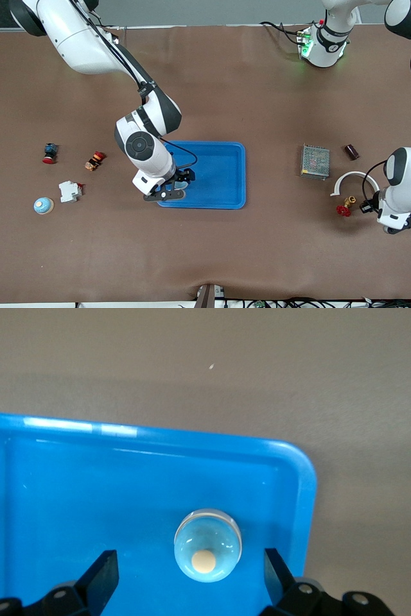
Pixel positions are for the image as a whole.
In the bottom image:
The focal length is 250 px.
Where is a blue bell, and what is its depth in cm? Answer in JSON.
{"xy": [207, 545], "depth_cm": 20.7}
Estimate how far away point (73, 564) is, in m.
0.266
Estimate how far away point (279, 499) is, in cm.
22.8
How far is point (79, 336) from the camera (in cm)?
24.0
